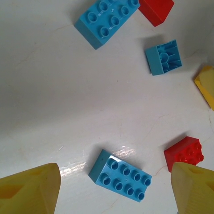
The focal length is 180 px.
Grasp planning: width of the long blue brick at [121, 176]? Tell me briefly. About 3.1 centimeters across.
